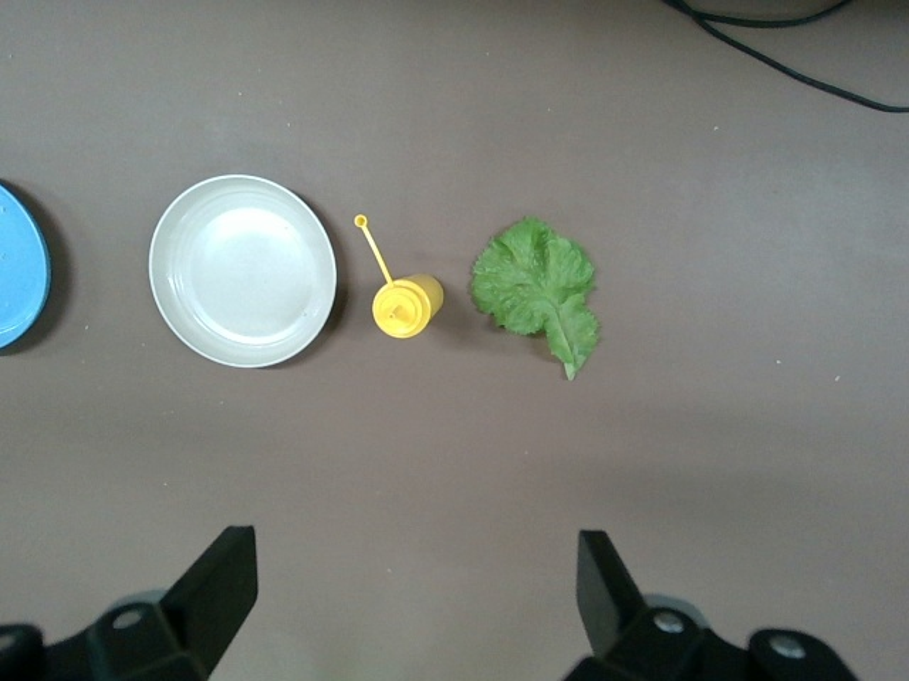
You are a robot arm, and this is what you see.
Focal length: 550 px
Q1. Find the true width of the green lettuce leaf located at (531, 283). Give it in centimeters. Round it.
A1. 14

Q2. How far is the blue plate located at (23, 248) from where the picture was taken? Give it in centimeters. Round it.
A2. 58

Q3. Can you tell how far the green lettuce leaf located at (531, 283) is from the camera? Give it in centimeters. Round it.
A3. 56

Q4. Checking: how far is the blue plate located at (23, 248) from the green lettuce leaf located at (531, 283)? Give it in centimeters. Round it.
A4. 54

